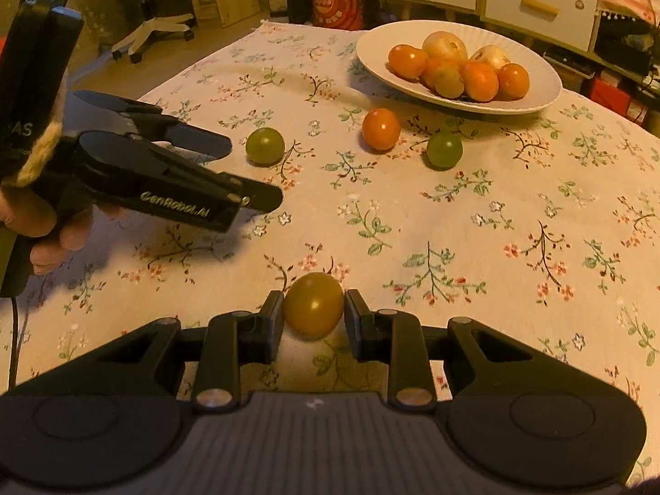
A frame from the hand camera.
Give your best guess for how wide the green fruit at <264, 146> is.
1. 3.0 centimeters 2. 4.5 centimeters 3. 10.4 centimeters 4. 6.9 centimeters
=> 1. 3.0 centimeters
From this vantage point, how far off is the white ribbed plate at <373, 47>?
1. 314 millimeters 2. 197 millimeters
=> 1. 314 millimeters
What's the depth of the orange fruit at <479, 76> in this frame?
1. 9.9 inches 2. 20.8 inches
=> 1. 9.9 inches
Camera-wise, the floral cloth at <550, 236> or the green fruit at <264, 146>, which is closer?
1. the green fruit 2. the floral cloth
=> 2. the floral cloth
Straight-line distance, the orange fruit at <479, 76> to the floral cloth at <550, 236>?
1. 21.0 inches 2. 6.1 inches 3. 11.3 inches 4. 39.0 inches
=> 2. 6.1 inches
